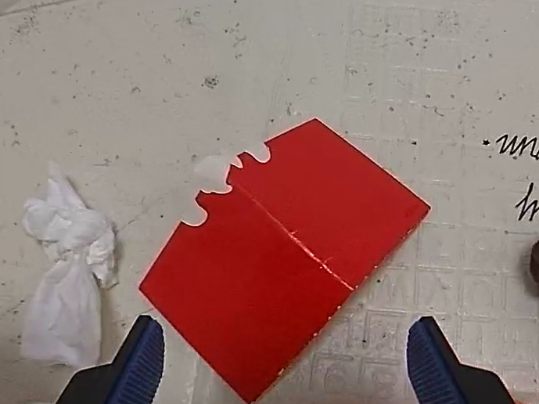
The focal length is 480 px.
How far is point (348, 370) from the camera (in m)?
0.235
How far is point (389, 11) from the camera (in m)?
0.319
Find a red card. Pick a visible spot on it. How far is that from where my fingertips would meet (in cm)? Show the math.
Where the fingertips would meet: pixel (288, 337), depth ≈ 12.9 cm
Red card: pixel (253, 282), depth ≈ 22.5 cm
Forward = object depth - fingertip depth = 22.5 - 12.9 = 9.6 cm
Right of the fingertips ≈ -1.6 cm
Down from the fingertips ≈ 0.0 cm
Straight-line distance = √(forward² + right² + down²) = √(9.6² + (-1.6)² + 0.0²) = 9.7 cm
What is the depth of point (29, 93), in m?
0.348
